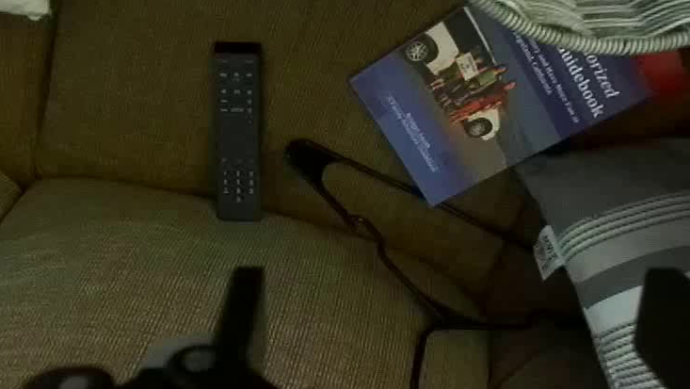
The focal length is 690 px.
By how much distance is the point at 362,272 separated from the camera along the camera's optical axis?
0.680 meters

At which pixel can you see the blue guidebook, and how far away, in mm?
(493, 105), 662 mm

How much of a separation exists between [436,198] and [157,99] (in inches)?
11.91

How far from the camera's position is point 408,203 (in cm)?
73.7

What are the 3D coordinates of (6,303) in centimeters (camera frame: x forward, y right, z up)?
(58.6, -29.5, -9.5)

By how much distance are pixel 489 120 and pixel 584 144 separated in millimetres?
100

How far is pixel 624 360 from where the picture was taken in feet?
1.901

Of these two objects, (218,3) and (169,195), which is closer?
(218,3)

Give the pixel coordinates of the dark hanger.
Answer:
(465, 321)

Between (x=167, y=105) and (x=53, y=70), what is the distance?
0.129 meters

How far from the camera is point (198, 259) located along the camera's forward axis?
63.1cm

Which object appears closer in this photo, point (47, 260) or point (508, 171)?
point (47, 260)

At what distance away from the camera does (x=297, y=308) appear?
0.614 m

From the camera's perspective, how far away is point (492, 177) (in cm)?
72.3

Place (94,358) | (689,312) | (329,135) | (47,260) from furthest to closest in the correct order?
(329,135), (47,260), (94,358), (689,312)

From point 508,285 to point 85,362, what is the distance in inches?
17.82

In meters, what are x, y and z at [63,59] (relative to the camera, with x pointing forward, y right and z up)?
(0.700, -0.288, 0.137)

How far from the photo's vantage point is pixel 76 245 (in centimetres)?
63.0

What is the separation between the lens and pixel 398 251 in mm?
759

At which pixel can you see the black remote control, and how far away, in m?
(237, 134), 0.691 m

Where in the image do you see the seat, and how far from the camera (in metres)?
(143,67), 0.692 metres
